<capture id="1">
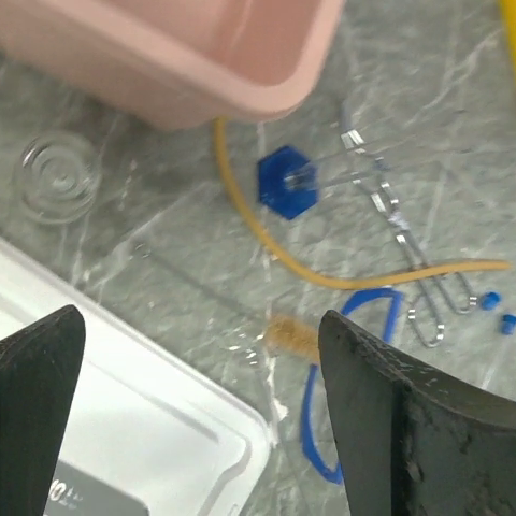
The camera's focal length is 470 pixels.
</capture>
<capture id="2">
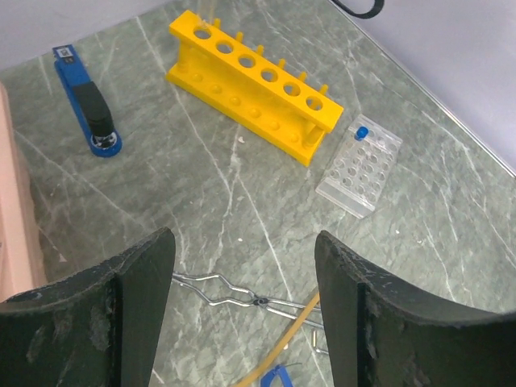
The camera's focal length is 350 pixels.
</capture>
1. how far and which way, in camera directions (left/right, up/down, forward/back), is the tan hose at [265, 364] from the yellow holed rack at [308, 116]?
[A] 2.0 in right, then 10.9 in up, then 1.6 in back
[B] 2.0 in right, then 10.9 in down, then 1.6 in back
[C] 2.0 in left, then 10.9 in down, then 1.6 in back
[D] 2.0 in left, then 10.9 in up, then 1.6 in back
C
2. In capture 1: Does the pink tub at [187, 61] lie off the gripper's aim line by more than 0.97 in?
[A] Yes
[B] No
A
